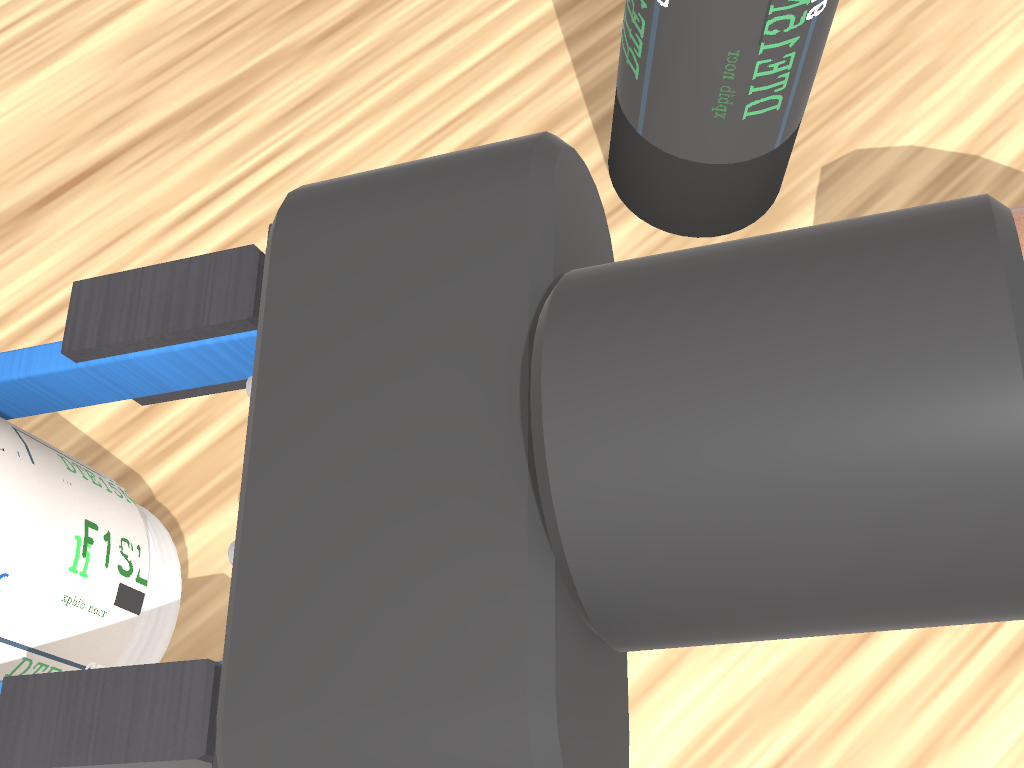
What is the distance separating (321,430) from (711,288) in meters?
0.08

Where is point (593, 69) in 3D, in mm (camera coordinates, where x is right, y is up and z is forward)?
(29, 113, 466)

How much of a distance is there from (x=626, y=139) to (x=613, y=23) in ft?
0.28

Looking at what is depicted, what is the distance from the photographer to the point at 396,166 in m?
0.27

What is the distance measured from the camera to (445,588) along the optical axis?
0.708ft

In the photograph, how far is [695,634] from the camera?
219mm

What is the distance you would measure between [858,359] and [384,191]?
106 millimetres

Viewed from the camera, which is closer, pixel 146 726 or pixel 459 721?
pixel 459 721

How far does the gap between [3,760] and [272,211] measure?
23.1cm

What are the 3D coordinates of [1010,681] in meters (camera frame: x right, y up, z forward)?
(0.139, -0.083, 0.363)

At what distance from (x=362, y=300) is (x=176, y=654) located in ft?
0.54

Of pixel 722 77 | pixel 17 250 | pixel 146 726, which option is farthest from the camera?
pixel 17 250

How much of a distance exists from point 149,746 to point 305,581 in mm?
44

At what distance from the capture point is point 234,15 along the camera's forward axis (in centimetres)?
47.7

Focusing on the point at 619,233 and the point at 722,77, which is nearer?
the point at 722,77

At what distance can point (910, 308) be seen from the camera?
194 millimetres

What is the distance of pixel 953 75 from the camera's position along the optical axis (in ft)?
1.52

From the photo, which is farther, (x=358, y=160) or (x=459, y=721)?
(x=358, y=160)

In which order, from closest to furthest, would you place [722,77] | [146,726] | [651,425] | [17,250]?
[651,425] < [146,726] < [722,77] < [17,250]

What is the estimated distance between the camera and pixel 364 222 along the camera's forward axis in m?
0.26

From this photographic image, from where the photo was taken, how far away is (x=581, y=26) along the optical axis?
47.5cm

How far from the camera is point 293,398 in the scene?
24.4cm

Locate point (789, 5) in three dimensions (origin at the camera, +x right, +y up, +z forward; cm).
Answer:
(7.2, 9.9, 33.9)
